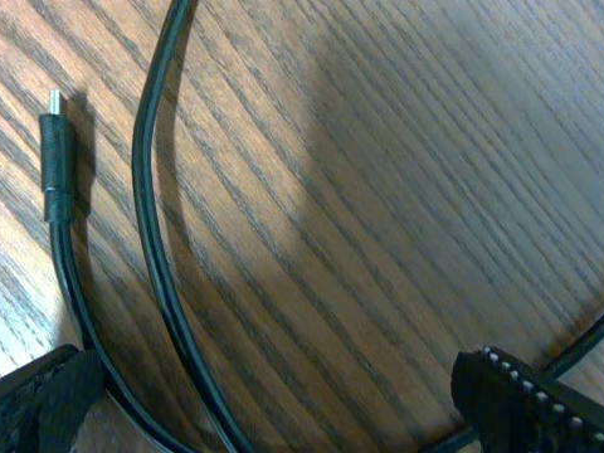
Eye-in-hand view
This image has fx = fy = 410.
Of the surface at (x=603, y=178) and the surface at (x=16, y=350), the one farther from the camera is the surface at (x=603, y=178).
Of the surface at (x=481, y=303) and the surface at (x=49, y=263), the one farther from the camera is the surface at (x=481, y=303).
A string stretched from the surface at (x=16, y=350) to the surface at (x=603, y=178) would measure 18.0 cm.
